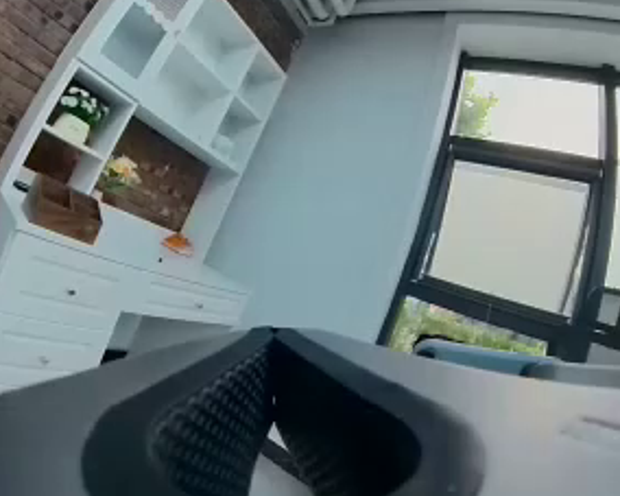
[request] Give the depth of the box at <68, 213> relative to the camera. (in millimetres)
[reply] 736 millimetres
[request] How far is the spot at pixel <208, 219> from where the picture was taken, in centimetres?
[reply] 171.1 centimetres
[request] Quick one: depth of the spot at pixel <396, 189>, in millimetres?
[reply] 1657 millimetres
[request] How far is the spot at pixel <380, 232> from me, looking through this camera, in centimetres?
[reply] 164.3 centimetres
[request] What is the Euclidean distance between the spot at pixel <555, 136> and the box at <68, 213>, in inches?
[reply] 91.9 inches
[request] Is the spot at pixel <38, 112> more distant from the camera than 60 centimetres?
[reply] yes
